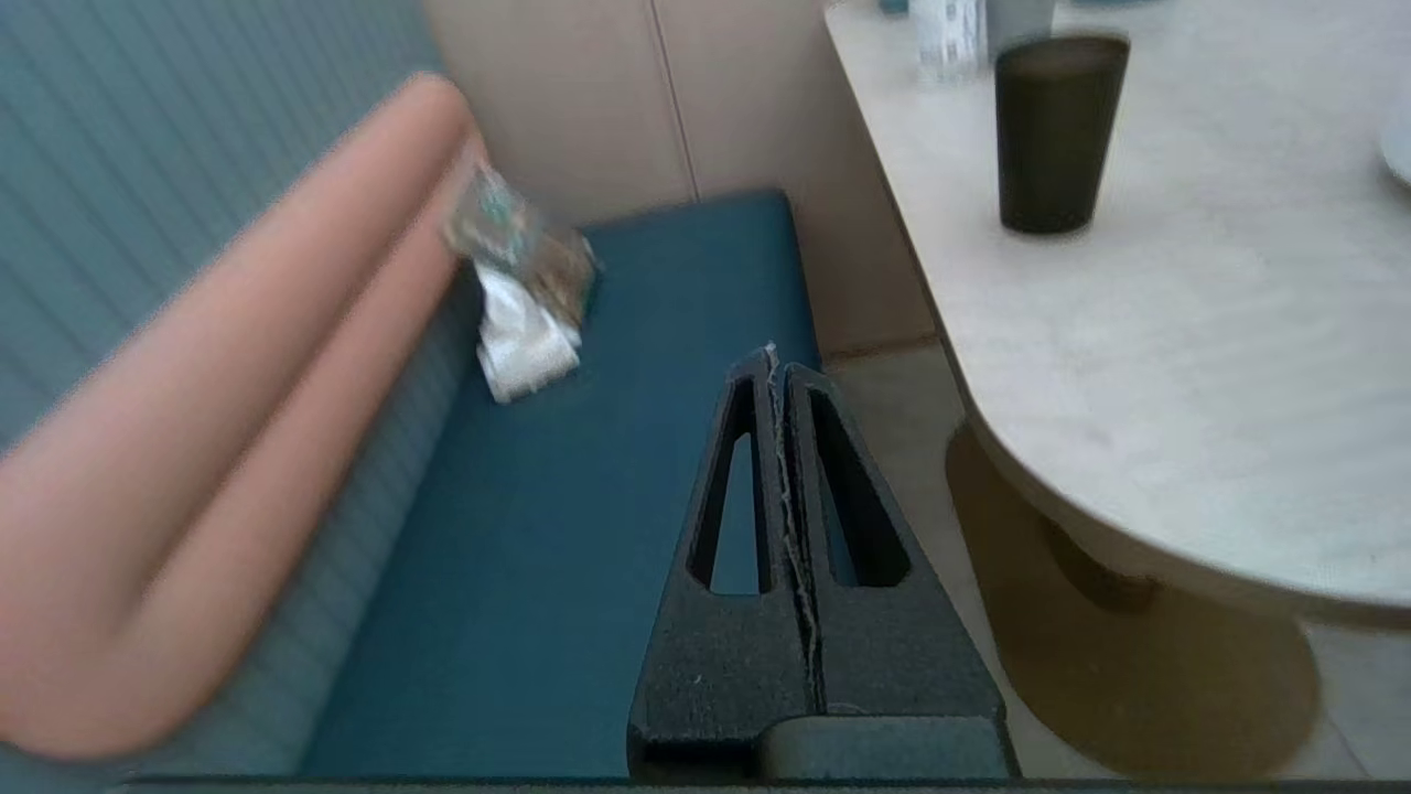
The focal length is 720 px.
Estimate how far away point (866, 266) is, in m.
1.500
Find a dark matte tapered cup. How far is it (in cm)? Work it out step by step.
Position in the image: (1061, 73)
Edges: (998, 133), (1110, 133)
Size in pixels = 1110 − 998 = 112 px
Actual size ≈ 6.7 cm
Depth = focal length × actual size / size in pixels = 720 × 6.7 / 112 = 43.1 cm
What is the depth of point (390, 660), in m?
0.713
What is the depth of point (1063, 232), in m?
0.487
